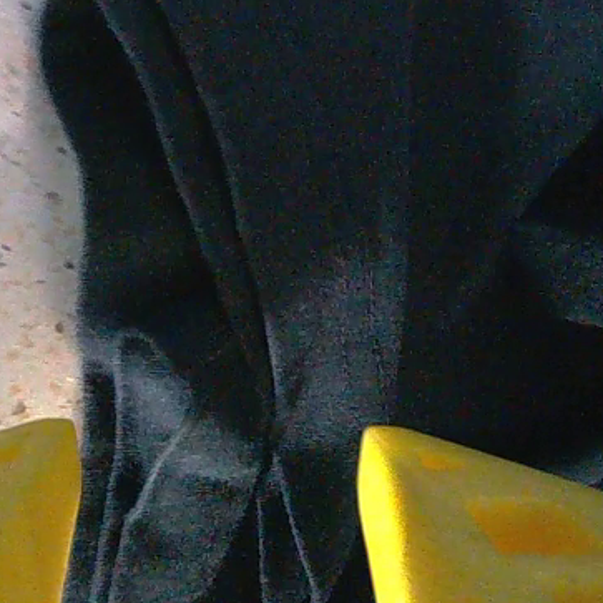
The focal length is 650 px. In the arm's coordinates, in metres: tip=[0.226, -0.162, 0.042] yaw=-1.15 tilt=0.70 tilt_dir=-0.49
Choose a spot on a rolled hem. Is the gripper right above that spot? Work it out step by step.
Rolled hem: at (195, 156)
Spot straight below the gripper: (176, 431)
Gap right in the picture: about 0.003 m
Gap up in the picture: about 0.044 m
Picture right, in the arm's axes = (cos(yaw), sin(yaw)) = (cos(-1.15), sin(-1.15)) = (0.408, -0.913)
Picture up, in the arm's axes = (-sin(yaw), cos(yaw)) = (0.913, 0.408)
Move = gap right * picture right + gap up * picture up = 0.003 * (0.408, -0.913) + 0.044 * (0.913, 0.408) = (0.041, 0.015) m
New position = tip + move = (0.226, -0.162) + (0.041, 0.015) = (0.267, -0.147) m
Distance to move = sqrt(0.041^2 + 0.015^2) = 0.044 m
Lined up (within 0.02 m)? 0.044 >= 0.02, so no
